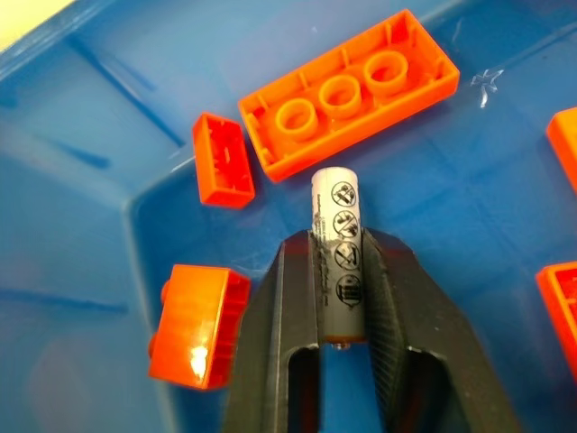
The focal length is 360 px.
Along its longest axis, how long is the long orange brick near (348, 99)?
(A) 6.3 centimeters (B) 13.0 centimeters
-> (A)
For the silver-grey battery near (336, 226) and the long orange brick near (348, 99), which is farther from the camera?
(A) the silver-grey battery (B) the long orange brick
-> (B)
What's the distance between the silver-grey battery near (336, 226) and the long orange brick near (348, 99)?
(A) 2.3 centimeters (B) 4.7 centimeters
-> (B)
